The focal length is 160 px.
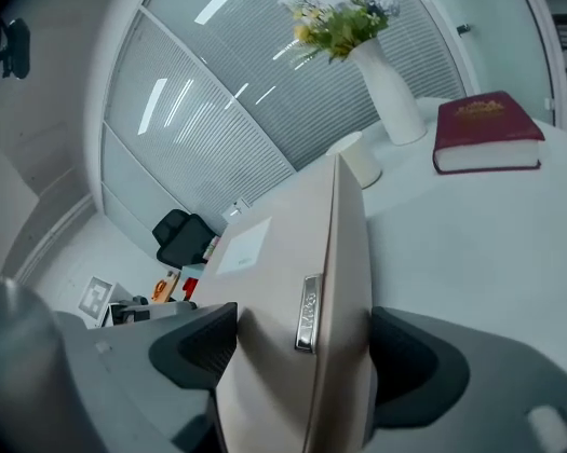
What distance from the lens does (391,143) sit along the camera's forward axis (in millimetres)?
330

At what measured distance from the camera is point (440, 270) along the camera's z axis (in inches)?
4.35

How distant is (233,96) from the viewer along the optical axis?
73.8cm

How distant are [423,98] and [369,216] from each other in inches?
24.35

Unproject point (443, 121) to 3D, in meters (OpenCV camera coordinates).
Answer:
(0.266, -0.185, 0.172)

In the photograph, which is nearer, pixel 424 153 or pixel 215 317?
pixel 215 317

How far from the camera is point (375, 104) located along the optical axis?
0.274 metres

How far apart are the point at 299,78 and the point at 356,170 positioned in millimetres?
703

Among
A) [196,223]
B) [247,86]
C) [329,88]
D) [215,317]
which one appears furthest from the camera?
[196,223]

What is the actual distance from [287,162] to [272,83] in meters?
0.429

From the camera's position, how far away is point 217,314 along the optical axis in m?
0.077

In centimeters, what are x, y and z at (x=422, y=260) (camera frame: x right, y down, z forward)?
(14.2, 3.5, 13.0)

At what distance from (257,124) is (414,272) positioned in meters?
0.952

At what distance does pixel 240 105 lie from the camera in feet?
2.487

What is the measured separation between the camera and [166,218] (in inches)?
48.15

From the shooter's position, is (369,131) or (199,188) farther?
(199,188)

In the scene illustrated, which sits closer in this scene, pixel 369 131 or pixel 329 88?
pixel 369 131

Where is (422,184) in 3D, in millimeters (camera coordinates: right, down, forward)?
(203, -63, 186)

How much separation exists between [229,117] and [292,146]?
40.3 centimetres

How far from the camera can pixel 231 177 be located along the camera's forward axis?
1109mm

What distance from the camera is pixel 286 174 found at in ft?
3.266

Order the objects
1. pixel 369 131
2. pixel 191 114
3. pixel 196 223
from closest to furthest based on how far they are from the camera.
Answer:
1. pixel 369 131
2. pixel 191 114
3. pixel 196 223

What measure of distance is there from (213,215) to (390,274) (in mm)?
1482
